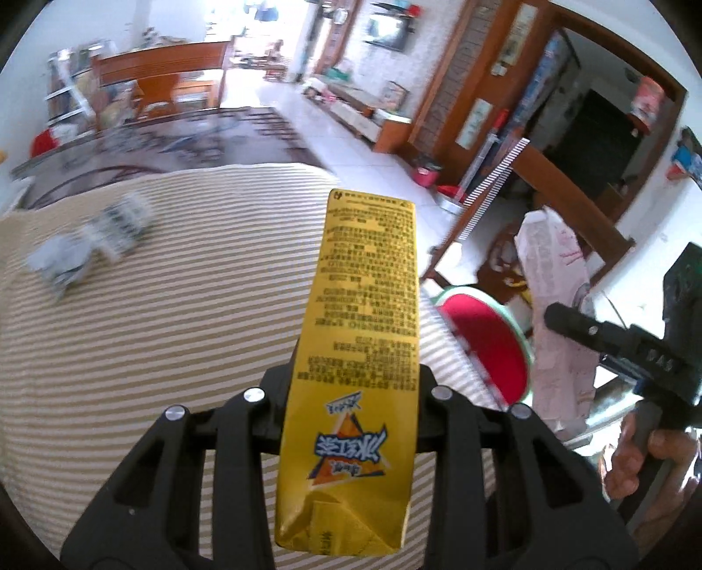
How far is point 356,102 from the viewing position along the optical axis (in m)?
2.60

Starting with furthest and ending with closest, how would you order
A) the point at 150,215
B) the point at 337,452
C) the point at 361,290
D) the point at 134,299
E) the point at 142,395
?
1. the point at 150,215
2. the point at 134,299
3. the point at 142,395
4. the point at 361,290
5. the point at 337,452

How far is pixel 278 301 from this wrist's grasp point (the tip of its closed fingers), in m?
0.15

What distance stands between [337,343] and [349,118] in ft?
10.42

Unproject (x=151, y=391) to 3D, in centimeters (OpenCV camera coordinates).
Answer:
(-16.6, 9.7, 16.6)

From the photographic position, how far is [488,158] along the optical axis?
1851 mm

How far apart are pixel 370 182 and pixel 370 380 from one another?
2.18 meters

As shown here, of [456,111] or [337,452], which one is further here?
[456,111]

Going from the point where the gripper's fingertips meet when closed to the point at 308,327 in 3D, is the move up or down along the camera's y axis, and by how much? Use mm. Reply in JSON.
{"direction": "up", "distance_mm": 18}

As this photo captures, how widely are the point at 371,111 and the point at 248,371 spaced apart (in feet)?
9.66

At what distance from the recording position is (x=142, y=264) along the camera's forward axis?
9.24 inches

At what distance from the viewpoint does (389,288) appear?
0.09 meters

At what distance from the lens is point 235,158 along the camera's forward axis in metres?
0.41

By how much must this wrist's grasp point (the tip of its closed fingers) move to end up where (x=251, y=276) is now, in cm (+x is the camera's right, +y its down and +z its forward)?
(-10.2, -3.4, 14.2)

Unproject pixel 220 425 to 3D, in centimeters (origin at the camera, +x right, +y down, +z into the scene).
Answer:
(-3.7, 4.3, 6.2)

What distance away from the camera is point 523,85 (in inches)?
58.43

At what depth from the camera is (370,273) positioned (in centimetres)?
9.5

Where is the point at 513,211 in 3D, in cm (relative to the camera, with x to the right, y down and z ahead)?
(199.7, -76.8, 276.8)

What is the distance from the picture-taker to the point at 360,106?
2.56m

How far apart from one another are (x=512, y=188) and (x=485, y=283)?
291.2 cm

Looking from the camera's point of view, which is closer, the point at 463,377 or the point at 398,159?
the point at 463,377

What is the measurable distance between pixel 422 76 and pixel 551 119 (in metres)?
1.66

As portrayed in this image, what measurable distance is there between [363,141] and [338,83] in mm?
1238

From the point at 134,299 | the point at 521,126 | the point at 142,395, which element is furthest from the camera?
the point at 521,126

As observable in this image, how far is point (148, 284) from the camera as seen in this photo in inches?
8.81

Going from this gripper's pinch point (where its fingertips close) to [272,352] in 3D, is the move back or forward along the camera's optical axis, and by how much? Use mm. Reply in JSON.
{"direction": "forward", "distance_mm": 99}

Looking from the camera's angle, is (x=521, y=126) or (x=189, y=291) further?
(x=521, y=126)
